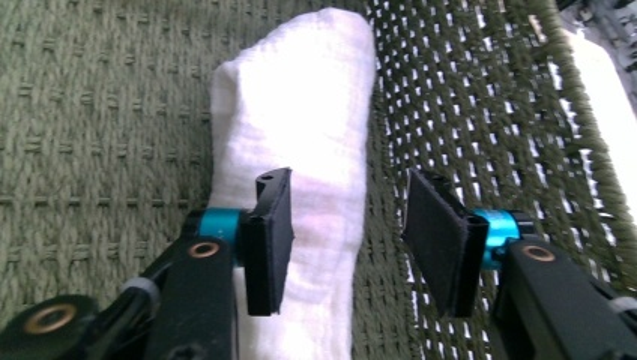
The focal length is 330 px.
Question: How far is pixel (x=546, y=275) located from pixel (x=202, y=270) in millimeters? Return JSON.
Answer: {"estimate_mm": 65}

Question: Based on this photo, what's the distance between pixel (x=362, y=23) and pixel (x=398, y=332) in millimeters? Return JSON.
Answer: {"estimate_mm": 186}

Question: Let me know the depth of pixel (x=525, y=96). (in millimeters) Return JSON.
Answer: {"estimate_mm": 147}

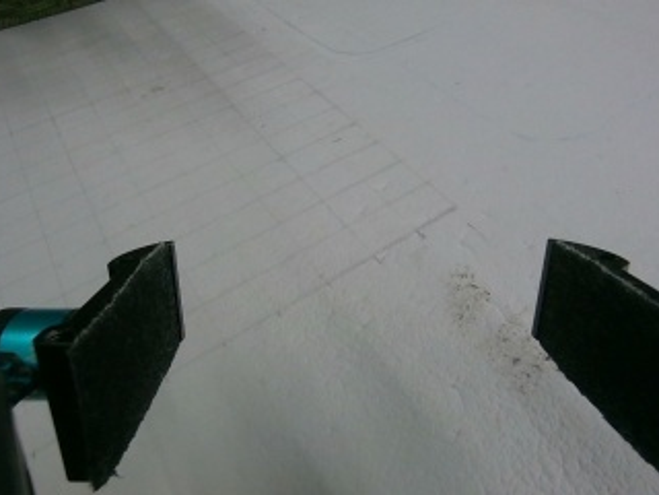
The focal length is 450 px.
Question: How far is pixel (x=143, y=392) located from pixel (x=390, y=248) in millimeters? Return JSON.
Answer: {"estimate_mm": 130}

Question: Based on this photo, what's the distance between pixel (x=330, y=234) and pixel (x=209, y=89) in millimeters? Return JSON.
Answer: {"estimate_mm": 143}

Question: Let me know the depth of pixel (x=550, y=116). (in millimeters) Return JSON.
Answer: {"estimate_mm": 248}

